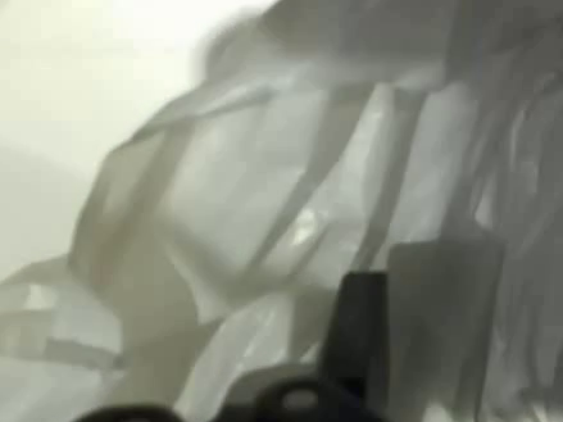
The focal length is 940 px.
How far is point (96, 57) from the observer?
0.217 meters

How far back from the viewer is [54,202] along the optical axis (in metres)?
0.228

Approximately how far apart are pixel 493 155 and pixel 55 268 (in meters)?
0.105

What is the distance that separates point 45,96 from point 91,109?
10 mm

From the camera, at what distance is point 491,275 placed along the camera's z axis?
194mm

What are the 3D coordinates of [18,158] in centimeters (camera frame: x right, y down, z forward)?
(-5.8, -1.2, 22.7)

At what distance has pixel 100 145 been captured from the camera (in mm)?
223

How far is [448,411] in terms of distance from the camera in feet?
0.656

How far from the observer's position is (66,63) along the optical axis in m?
0.219

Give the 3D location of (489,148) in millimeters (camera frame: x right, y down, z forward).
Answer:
(42, -13, 185)

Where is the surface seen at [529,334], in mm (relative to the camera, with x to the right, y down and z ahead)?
(54, 27, 200)

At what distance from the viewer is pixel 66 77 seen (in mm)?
220

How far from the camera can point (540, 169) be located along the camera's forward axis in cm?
19.2

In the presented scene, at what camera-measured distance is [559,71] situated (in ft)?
0.612
